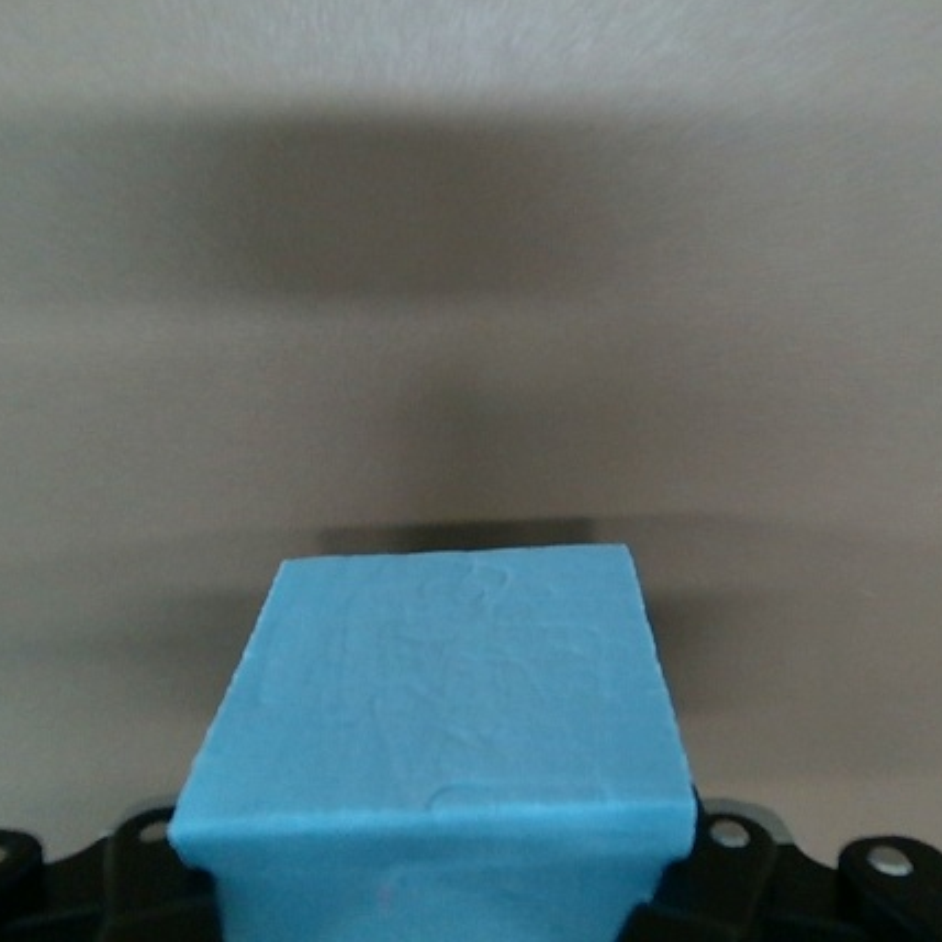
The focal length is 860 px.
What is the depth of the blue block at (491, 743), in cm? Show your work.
Real size ≈ 6.1 cm
Edge pixels: (203, 743), (681, 743)
Size in the image = 681 - 203 = 478 px
Depth = focal length * real size / size in the image = 860 * 6.1 / 478 = 11.0 cm
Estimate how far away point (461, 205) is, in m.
0.15
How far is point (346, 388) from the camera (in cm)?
15.9
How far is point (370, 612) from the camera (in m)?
0.13
